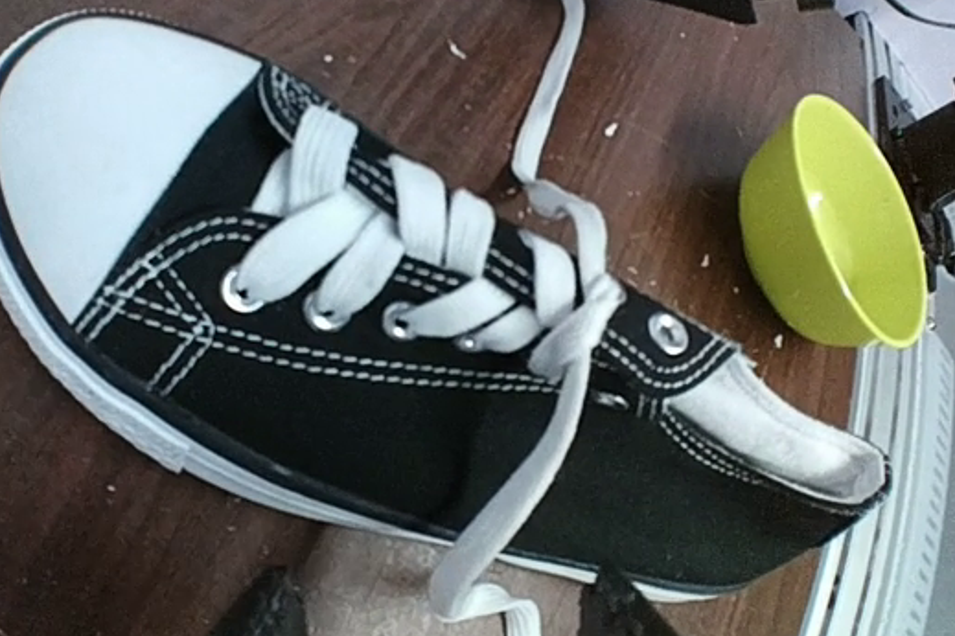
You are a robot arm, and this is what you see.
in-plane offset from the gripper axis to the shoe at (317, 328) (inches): left 1.0, up 1.1
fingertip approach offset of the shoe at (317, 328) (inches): 1.6
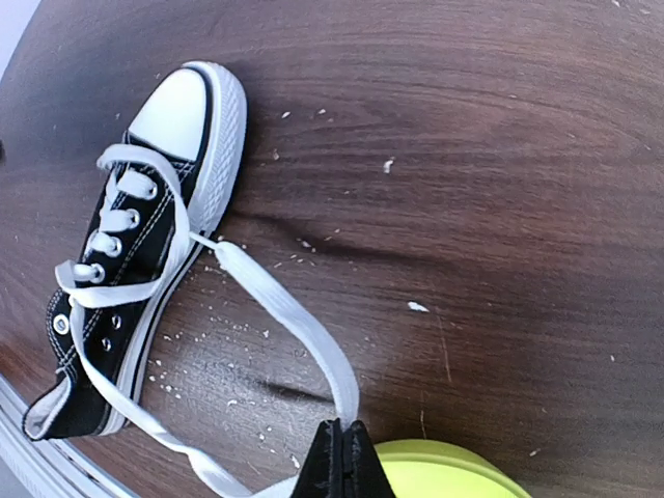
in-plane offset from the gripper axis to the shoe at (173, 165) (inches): left 3.2, up 2.4
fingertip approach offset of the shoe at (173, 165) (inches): 3.8
